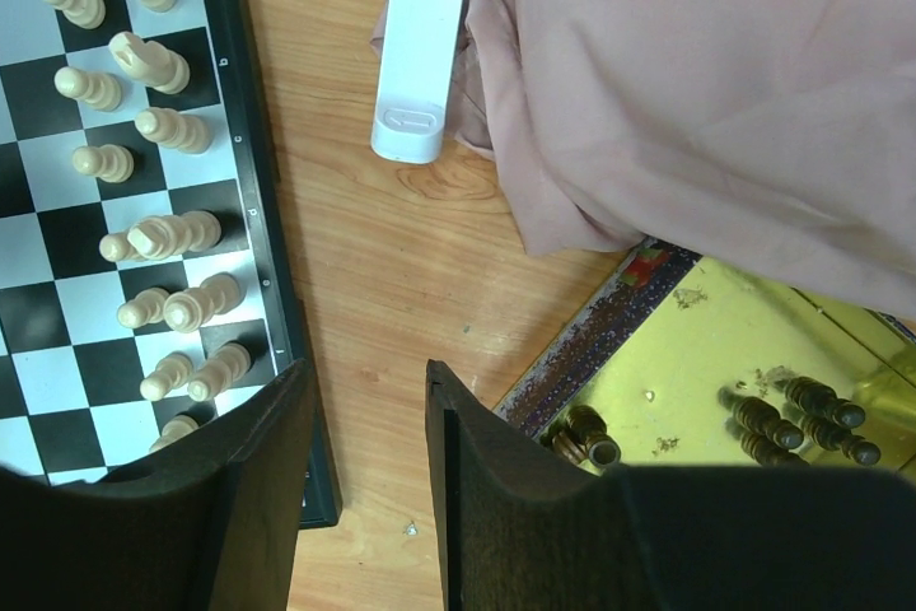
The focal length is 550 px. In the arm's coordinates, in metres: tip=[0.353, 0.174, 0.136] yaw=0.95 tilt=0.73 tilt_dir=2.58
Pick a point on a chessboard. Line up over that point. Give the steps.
Chessboard: at (4, 365)
Going straight down, the gripper lands at: (391, 308)
Gap right in the picture ≈ -0.185 m
Gap up in the picture ≈ -0.028 m
Picture right, in the arm's axes = (cos(yaw), sin(yaw)) = (cos(0.95), sin(0.95)) = (0.582, 0.813)
Picture up, in the arm's axes = (-sin(yaw), cos(yaw)) = (-0.813, 0.582)
Move = gap right × picture right + gap up × picture up = -0.185 × (0.582, 0.813) + (-0.028) × (-0.813, 0.582) = (-0.085, -0.167) m
Target = tip + move = (0.353, 0.174) + (-0.085, -0.167) = (0.268, 0.007) m
Length of the move = √((-0.085)² + (-0.167)²) = 0.187 m
Lined up already (within 0.02 m)? 0.187 ≥ 0.02, so no
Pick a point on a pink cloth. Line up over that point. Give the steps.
Pink cloth: at (711, 124)
Going straight down, the gripper lands at: (391, 308)
Gap right in the picture ≈ 0.094 m
Gap up in the picture ≈ 0.068 m
Picture right, in the arm's axes = (cos(yaw), sin(yaw)) = (cos(0.95), sin(0.95)) = (0.582, 0.813)
Picture up, in the arm's axes = (-sin(yaw), cos(yaw)) = (-0.813, 0.582)
Move = gap right × picture right + gap up × picture up = 0.094 × (0.582, 0.813) + 0.068 × (-0.813, 0.582) = (-0.001, 0.116) m
Target = tip + move = (0.353, 0.174) + (-0.001, 0.116) = (0.352, 0.290) m
Length of the move = √((-0.001)² + 0.116²) = 0.116 m
Lined up already (within 0.02 m)? 0.116 ≥ 0.02, so no
